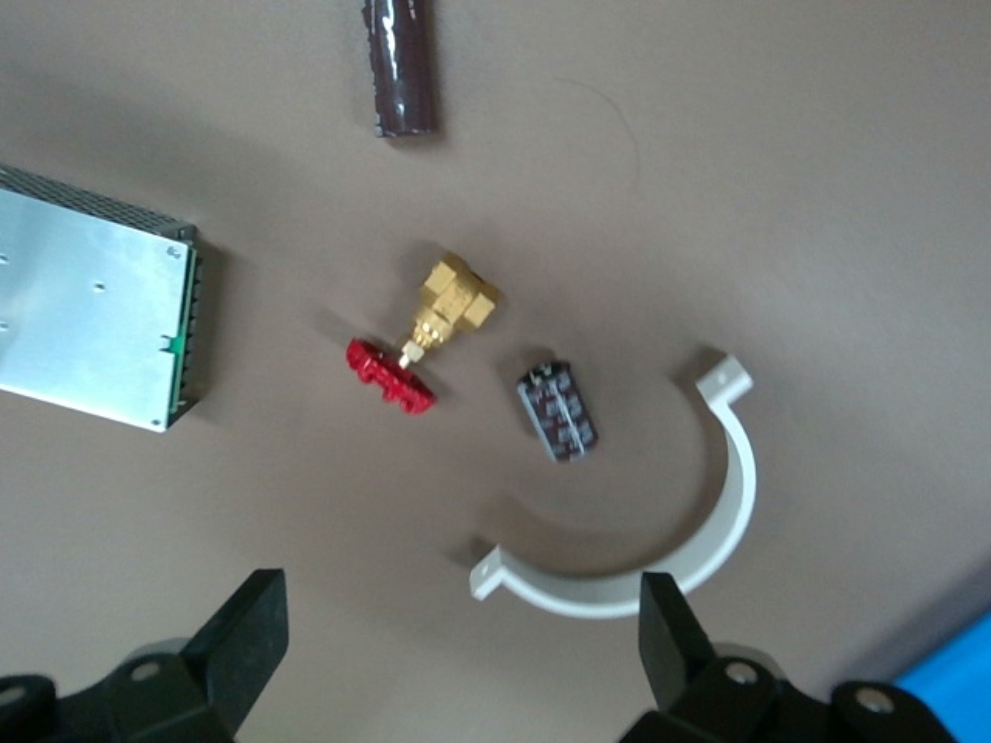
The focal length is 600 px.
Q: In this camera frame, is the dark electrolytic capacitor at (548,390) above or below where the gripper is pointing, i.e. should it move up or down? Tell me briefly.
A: Direction: up.
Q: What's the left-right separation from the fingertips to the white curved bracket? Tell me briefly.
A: 3.0 in right or so.
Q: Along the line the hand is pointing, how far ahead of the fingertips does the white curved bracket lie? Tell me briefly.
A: About 7.5 in.
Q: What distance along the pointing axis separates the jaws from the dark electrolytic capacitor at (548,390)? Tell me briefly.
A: That'd be 5.6 in.
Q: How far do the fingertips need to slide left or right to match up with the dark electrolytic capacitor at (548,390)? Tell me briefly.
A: Something like 1.4 in right.
